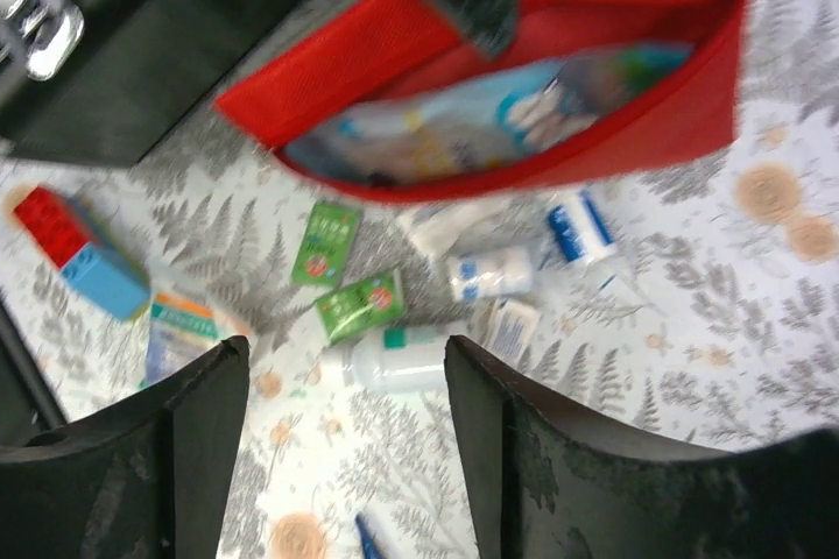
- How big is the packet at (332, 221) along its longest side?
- approx. 61 mm
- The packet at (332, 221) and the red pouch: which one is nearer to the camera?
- the red pouch
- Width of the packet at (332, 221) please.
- approx. 35 mm
